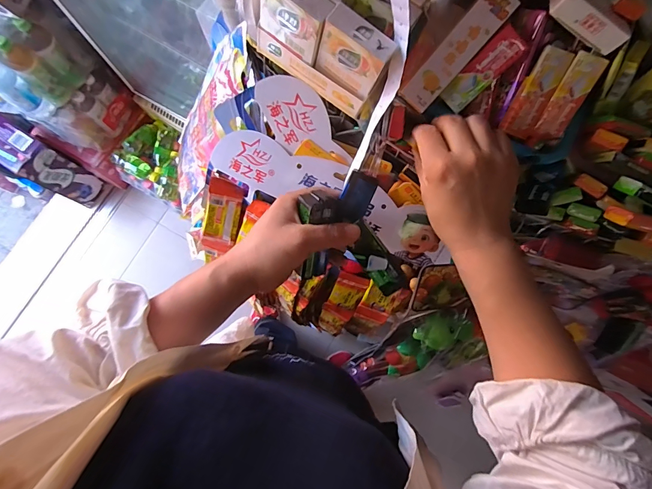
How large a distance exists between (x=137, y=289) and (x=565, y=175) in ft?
1.46

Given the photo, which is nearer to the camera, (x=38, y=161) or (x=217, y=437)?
(x=217, y=437)

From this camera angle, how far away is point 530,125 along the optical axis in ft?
1.16

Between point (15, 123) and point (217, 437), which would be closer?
point (217, 437)

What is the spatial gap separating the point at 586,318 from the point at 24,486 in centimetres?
53.7

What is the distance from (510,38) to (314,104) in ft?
0.63

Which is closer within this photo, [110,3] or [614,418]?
[614,418]

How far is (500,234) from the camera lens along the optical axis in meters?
0.31

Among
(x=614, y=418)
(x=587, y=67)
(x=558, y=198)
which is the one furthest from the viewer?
(x=558, y=198)

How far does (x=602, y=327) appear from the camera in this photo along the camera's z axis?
0.44 m

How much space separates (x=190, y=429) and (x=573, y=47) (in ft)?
1.45

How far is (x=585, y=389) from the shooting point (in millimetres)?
271

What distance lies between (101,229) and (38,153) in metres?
0.35

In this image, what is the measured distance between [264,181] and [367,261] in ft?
0.55

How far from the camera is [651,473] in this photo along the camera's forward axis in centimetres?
25.1

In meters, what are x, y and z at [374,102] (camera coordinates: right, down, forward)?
(0.047, -0.140, 0.352)

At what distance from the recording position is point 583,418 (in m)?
0.26

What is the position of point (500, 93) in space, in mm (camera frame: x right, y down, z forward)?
(174, -151, 361)

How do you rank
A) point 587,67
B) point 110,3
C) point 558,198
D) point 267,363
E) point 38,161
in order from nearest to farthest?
point 587,67
point 558,198
point 267,363
point 110,3
point 38,161

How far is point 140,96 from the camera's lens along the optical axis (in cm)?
111.3

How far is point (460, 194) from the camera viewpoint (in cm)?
30.3

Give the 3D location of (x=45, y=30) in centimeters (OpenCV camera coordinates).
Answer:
(-66.9, -51.2, 85.0)

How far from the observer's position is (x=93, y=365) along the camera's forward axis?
30.3 centimetres
